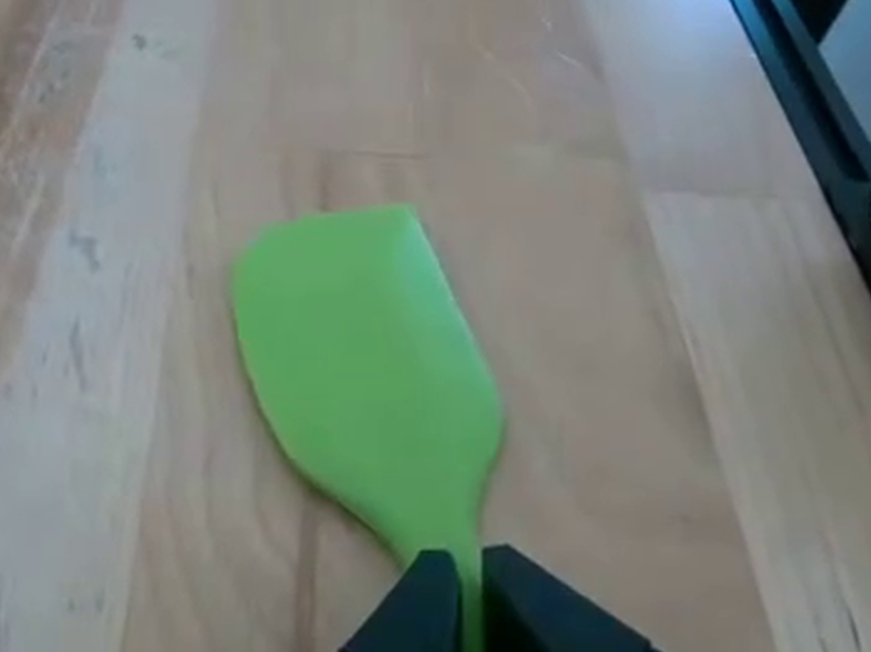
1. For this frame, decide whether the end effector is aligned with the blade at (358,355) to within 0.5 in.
Nope
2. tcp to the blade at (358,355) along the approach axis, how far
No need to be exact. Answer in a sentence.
Measured along the approach axis, the fingertips are short of the blade at (358,355) by 3 cm.
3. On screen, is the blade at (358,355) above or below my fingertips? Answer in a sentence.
In the picture, the blade at (358,355) is above the fingertips.
